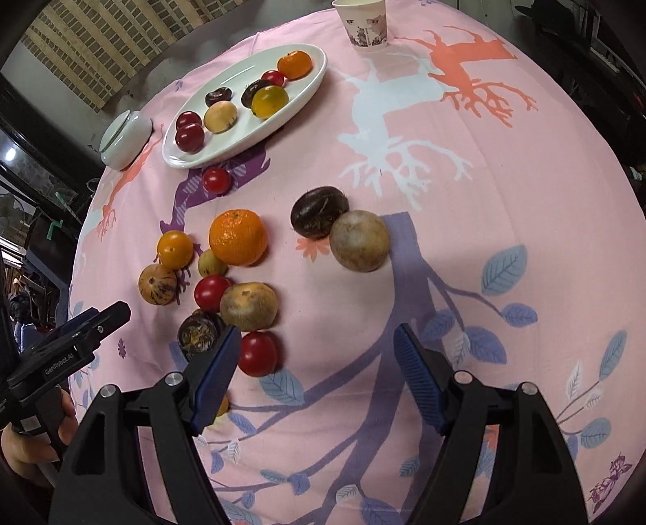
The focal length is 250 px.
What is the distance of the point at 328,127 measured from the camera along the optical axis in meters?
0.23

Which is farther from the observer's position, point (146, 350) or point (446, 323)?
point (146, 350)

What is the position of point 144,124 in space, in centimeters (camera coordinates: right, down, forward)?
(-37.2, -29.1, 36.5)

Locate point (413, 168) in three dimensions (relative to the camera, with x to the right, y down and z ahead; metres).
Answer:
(0.072, -0.075, 0.182)

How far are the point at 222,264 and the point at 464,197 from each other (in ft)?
0.66

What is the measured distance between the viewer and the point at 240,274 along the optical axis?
204mm

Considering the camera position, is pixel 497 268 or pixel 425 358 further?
pixel 497 268

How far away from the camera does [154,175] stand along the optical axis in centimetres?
31.3

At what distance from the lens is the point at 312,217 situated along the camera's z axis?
6.35 inches

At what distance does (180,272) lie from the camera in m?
0.23

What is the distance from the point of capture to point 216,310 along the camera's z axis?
0.19 metres

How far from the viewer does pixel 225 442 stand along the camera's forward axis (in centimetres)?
15.8

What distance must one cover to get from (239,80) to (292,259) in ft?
1.10

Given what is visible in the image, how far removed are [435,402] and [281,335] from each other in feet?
0.43

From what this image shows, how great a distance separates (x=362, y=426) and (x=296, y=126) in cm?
27.9

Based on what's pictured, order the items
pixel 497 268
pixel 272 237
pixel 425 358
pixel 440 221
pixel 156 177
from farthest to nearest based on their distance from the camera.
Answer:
pixel 156 177
pixel 272 237
pixel 440 221
pixel 497 268
pixel 425 358

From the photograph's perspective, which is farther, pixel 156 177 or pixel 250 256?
pixel 156 177

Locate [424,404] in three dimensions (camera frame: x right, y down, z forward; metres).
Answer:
(0.037, 0.052, 0.075)

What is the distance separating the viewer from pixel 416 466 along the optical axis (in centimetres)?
11.6

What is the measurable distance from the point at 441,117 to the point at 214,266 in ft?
0.79

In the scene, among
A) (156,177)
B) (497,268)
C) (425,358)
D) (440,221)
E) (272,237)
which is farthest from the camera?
(156,177)

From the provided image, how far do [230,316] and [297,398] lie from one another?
7.5 centimetres

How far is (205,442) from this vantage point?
16.3 cm
